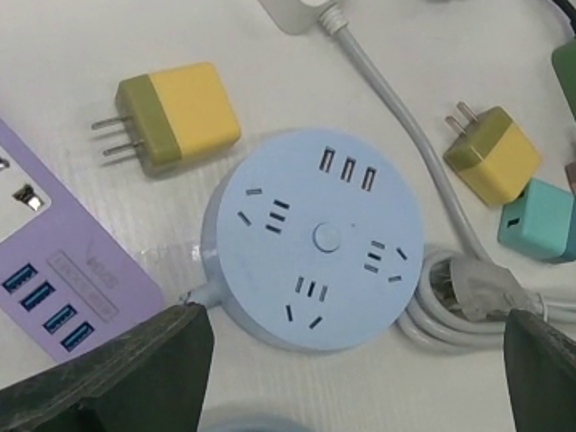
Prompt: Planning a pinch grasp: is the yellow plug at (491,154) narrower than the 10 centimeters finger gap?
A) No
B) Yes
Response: B)

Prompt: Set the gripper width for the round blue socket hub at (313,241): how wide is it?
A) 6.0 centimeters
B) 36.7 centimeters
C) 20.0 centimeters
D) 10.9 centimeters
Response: D)

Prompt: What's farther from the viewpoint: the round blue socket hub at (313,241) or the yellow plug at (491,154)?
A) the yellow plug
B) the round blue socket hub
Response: A)

